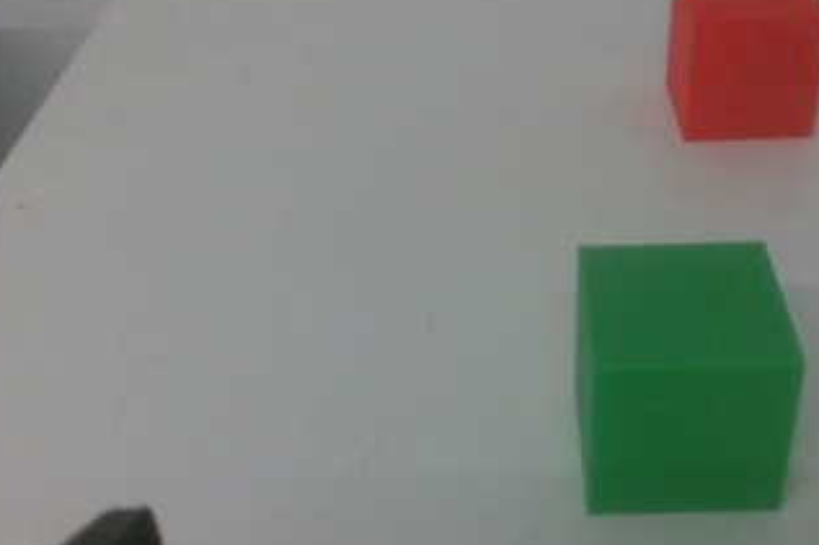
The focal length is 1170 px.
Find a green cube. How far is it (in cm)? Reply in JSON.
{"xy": [691, 355], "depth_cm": 26.7}
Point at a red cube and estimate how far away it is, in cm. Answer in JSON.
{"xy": [747, 9], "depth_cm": 42.5}
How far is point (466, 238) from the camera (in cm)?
40.9
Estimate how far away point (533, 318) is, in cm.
37.0
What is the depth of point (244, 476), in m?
0.314
